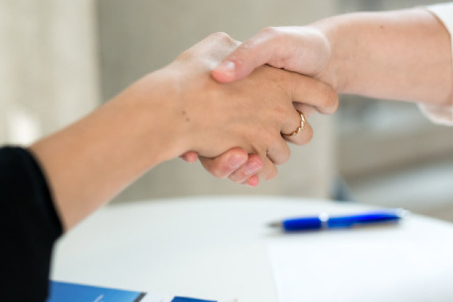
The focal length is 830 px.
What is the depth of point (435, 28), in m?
0.803
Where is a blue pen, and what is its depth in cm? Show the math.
Pixel: (340, 220)
Opposite edges: (270, 225), (408, 213)
Span in the image = sqrt((408 - 270)^2 + (225 - 213)^2) = 139 px
True span ≈ 13.0 cm
Depth = focal length * true span / span in the image = 830 * 13.0 / 139 = 77.6 cm
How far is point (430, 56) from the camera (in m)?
0.801
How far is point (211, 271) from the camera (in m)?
0.694
